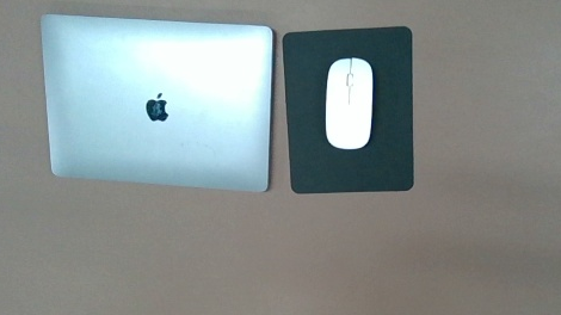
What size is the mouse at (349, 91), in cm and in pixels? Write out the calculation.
Actual size ≈ 11.5 cm
Edge pixels: (346, 149), (351, 57)
Size in pixels = √((351 - 346)² + (149 - 57)²) = 92 px
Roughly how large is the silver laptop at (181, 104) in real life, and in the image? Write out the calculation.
Actual size ≈ 30.7 cm
Edge pixels: (47, 97), (270, 109)
Size in pixels = √((270 - 47)² + (109 - 97)²) = 223 px
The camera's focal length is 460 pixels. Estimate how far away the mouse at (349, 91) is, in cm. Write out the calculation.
Depth = focal length × actual size / size in pixels = 460 × 11.5 / 92 = 57.5 cm
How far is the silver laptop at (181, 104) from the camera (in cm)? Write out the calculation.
Depth = focal length × actual size / size in pixels = 460 × 30.7 / 223 = 63.3 cm
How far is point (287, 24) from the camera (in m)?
0.585
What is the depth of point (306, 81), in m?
0.598
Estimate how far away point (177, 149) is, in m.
0.622
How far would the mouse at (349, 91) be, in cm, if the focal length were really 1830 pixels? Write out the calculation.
Depth = focal length × actual size / size in pixels = 1830 × 11.5 / 92 = 228.8 cm
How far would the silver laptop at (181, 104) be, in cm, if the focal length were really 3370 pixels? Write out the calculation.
Depth = focal length × actual size / size in pixels = 3370 × 30.7 / 223 = 463.9 cm
